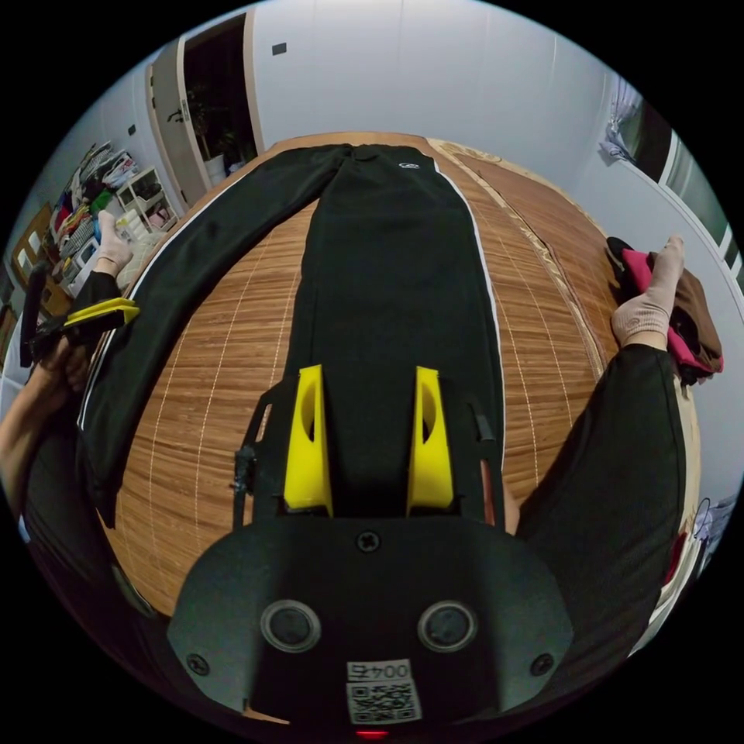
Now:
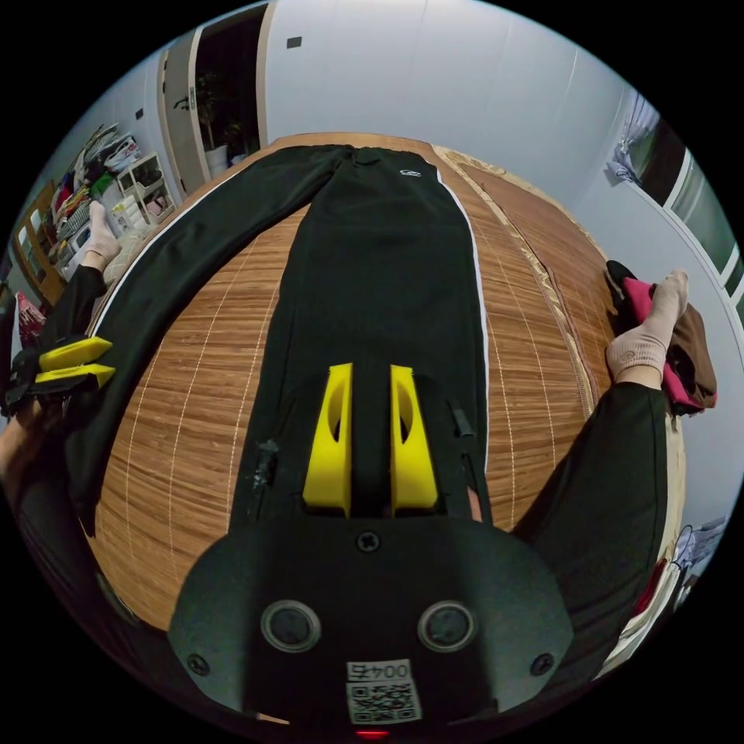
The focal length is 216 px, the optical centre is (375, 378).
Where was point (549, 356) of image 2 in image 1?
[554, 320]
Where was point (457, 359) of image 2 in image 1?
[469, 321]
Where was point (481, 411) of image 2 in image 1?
[495, 367]
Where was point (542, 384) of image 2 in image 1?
[550, 344]
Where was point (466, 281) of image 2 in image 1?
[470, 256]
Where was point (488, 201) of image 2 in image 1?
[485, 187]
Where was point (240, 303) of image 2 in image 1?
[264, 285]
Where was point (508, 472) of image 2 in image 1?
[527, 422]
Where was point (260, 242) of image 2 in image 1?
[276, 234]
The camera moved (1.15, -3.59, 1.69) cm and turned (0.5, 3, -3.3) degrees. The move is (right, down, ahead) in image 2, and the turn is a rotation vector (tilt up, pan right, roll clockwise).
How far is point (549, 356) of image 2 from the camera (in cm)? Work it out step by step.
Same point in image 1: (554, 320)
Lens distortion: too large to triangulate
Depth ≈ 23.6 cm
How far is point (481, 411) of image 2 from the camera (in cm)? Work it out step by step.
Same point in image 1: (495, 367)
Lens distortion: too large to triangulate
Depth ≈ 19.2 cm
